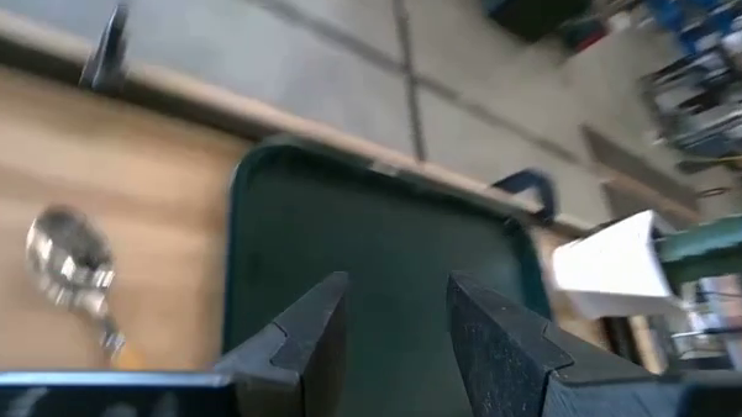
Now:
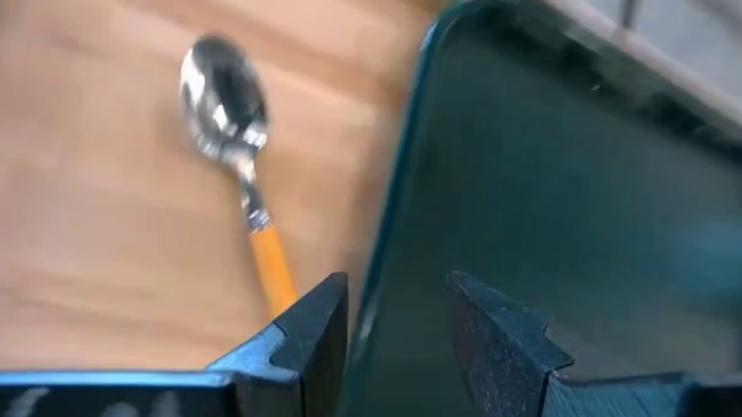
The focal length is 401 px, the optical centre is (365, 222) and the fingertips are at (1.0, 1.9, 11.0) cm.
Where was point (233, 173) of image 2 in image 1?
[87, 312]
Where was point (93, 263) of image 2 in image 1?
out of view
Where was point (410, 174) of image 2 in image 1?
[240, 278]
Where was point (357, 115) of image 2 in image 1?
[190, 245]
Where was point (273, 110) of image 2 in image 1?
[115, 255]
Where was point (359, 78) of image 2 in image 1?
[187, 215]
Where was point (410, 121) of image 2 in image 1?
[231, 236]
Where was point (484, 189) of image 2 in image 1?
[304, 277]
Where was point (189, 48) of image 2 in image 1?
[33, 222]
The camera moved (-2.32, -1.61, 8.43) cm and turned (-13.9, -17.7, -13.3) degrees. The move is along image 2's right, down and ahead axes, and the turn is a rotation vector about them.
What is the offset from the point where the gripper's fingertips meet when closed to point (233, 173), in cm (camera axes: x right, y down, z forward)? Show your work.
Match in image 1: (87, 312)
Lens distortion: small
With the camera's turn undone = (87, 312) rotated by (13.9, 17.7, 13.3) degrees = (242, 165)
Shift in x = 242 - 233 = 9 px, too small to triangulate
Depth ≈ 21.0 cm
Right of the camera = (x - centre x) · depth / focal length = (233 - 365) · 21.0 / 401 = -6.9 cm
Down from the camera = (y - centre y) · depth / focal length = (173 - 222) · 21.0 / 401 = -2.6 cm
From the fingertips = (right, down, depth) - fingertips = (-6.9, -2.6, 21.0) - (1.0, 1.9, 11.0) = (-7.9, -4.5, 10.0) cm
Between the fingers? no
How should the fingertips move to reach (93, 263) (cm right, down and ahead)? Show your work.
Match in image 1: out of view, so can't triangulate
Depth ≈ 18.7 cm
Right of the camera ≈ -12.9 cm
Down from the camera ≈ 2.0 cm
From the fingertips = (right, down, depth) - fingertips = (-12.9, 2.0, 18.7) - (1.0, 1.9, 11.0) = (-13.9, 0.1, 7.7) cm
Between the fingers? no
